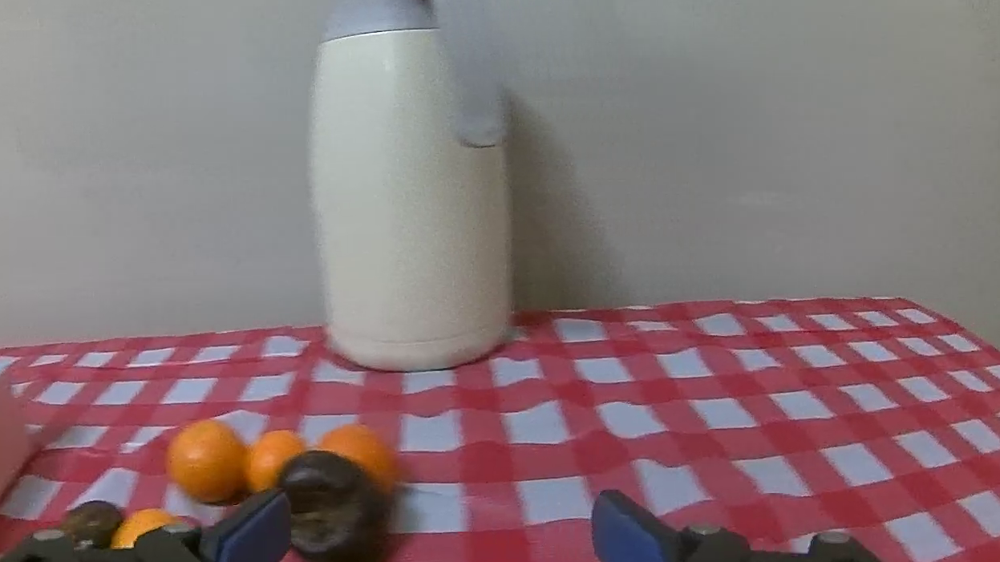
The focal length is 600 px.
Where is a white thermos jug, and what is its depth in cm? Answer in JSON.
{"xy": [406, 97], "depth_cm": 30.8}
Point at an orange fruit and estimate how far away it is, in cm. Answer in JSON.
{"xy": [206, 451], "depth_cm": 25.0}
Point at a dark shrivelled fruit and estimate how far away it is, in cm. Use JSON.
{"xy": [339, 509], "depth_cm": 21.3}
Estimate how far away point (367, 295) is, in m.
0.36
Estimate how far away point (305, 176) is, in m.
0.46
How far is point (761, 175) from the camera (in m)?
0.45
